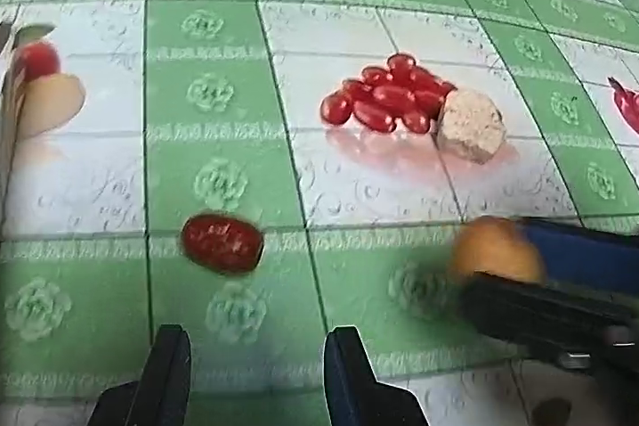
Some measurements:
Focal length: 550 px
If the dark red date were shoved to the left across the picture, would it head toward the middle or the edge?

the edge

If a hook dragged the dark red date horizontally until it reached the nearer side edge of the picture, would it move left or right?

left

